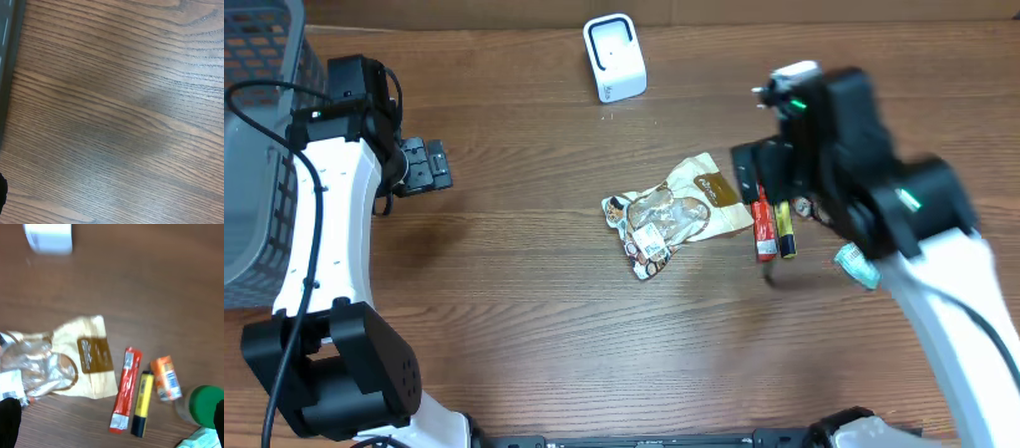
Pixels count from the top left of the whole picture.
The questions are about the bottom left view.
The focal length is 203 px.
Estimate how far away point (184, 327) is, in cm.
43.2
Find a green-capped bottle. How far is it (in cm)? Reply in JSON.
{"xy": [208, 401], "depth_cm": 31.4}
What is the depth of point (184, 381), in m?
0.401
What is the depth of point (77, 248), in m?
0.452
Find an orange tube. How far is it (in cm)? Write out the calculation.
Pixel: (165, 378)
Opposite edges: (158, 357), (172, 400)
Size in pixels = √((172 - 158)² + (400 - 357)²) = 45 px
True size ≈ 7.5 cm
Depth = focal length × true size / size in pixels = 203 × 7.5 / 45 = 33.8 cm
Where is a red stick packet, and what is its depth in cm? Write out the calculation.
Pixel: (125, 389)
Opposite edges: (117, 433), (134, 348)
Size in pixels = √((134 - 117)² + (433 - 348)²) = 87 px
True size ≈ 15.7 cm
Depth = focal length × true size / size in pixels = 203 × 15.7 / 87 = 36.6 cm
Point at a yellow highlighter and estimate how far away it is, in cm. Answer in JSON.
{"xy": [141, 404], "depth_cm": 36.0}
